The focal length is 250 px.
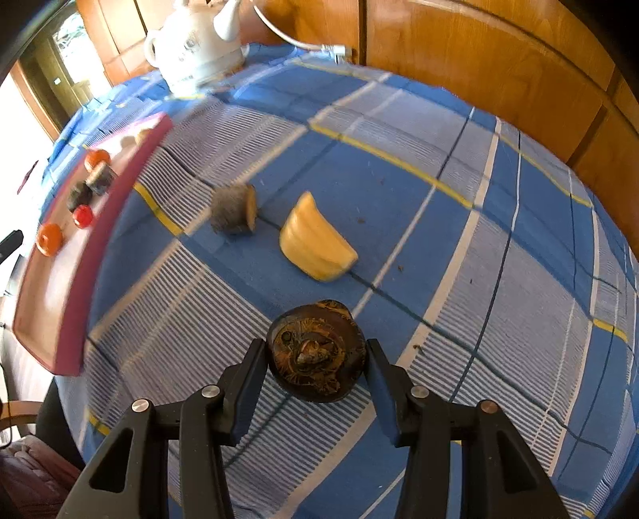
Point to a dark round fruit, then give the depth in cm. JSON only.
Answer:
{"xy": [316, 351], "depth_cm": 9.8}

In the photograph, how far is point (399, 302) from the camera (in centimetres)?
14.0

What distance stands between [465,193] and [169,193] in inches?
10.05

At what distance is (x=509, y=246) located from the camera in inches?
5.85

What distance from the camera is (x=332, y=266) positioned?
0.134 meters

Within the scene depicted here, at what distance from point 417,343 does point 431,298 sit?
0.099 ft

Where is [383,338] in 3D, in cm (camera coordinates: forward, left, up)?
(13.2, -3.9, -3.3)

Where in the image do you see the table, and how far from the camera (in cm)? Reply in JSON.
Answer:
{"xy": [439, 224], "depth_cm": 15.9}

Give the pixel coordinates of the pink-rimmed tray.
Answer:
(72, 319)

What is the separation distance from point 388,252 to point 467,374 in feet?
0.304

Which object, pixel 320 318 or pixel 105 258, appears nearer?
pixel 320 318

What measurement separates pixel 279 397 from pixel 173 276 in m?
0.108

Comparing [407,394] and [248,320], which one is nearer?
[407,394]

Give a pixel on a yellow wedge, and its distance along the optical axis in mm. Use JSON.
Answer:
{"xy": [316, 240], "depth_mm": 131}

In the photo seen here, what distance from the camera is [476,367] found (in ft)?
0.394

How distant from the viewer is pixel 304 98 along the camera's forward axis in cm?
22.9

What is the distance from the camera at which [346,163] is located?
0.607ft

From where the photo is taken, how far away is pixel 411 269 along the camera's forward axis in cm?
14.8

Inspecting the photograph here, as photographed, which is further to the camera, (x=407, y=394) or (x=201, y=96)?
(x=201, y=96)

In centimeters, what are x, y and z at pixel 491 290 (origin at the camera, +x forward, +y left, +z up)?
(13.8, -12.3, -0.8)

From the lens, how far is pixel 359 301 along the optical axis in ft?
0.465
